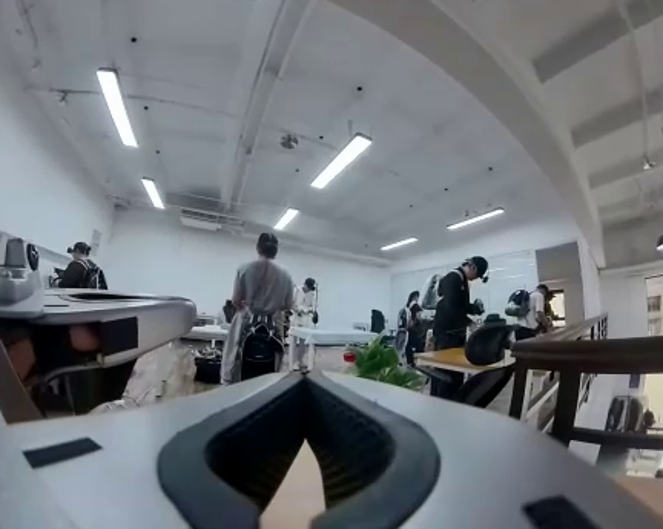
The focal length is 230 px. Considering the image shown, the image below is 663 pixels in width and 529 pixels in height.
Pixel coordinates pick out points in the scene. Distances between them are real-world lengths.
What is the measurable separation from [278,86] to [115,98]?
6.564 ft

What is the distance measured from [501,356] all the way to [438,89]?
309.8cm

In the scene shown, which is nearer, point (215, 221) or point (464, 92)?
point (464, 92)

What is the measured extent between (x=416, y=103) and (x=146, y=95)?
349.8 cm

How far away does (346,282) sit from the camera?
642.8cm

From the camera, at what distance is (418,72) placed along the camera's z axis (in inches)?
87.10

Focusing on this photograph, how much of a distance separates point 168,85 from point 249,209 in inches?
144.16

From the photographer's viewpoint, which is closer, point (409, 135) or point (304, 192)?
point (409, 135)

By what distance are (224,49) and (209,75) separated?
40.2 centimetres

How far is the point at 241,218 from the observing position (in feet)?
17.678

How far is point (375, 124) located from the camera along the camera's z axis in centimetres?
309.6

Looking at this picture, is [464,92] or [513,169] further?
[513,169]

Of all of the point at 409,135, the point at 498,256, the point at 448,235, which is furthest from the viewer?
the point at 448,235

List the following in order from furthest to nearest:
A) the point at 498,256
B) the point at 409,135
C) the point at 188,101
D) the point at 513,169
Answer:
the point at 498,256
the point at 513,169
the point at 409,135
the point at 188,101

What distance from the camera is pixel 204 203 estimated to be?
4.728m

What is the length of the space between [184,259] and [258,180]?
2.697 meters

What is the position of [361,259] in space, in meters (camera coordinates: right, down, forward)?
(0.870, -0.131, 6.702)

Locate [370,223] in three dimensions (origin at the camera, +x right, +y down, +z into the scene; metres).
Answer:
(1.144, -1.195, 6.652)

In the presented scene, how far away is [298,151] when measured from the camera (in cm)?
362.3

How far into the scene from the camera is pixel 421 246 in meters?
6.495

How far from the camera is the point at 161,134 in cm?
262.0

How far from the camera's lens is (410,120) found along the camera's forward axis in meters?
2.986

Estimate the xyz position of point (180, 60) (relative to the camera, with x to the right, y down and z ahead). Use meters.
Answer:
(-1.544, -2.187, 1.647)
